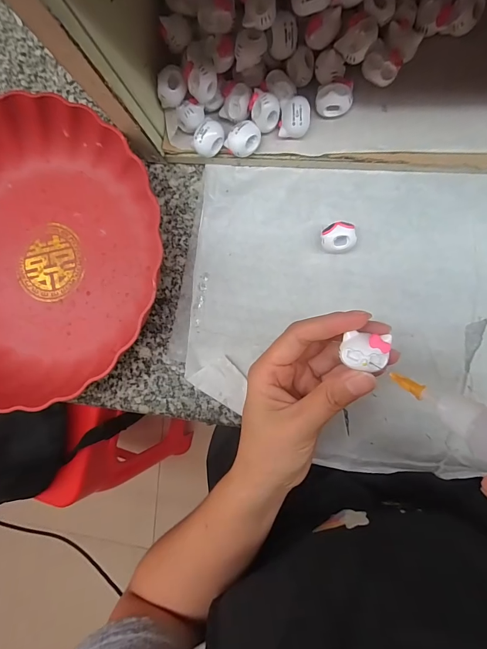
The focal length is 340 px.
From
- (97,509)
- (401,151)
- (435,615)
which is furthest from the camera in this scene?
(97,509)

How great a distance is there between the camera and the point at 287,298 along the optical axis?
0.903 feet

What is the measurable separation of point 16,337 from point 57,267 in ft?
0.249

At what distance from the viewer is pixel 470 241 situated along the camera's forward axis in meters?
0.253

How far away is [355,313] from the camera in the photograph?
0.178 metres

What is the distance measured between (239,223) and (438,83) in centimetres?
17.2

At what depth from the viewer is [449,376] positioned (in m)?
0.252

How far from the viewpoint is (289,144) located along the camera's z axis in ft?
0.853

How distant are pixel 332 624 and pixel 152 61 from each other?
1.192 ft

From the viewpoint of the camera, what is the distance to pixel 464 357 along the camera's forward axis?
25.1 centimetres

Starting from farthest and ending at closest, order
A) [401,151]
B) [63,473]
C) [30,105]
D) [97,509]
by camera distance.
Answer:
[97,509], [63,473], [30,105], [401,151]

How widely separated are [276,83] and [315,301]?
160 millimetres

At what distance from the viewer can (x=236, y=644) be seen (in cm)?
19.2

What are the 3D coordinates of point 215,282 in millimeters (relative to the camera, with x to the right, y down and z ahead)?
(-23, -35, 282)

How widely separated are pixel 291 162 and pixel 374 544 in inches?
10.95

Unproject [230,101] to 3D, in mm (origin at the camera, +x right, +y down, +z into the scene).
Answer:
(-10, -163, 251)

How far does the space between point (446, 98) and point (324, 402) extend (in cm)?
23.4

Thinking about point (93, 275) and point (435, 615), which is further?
point (93, 275)

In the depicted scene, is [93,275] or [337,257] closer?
[337,257]

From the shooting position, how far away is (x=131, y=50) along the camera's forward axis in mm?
213

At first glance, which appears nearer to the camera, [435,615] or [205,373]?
[435,615]

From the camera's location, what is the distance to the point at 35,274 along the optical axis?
31.3 centimetres

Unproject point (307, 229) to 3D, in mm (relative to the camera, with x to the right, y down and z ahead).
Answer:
(51, -76, 272)
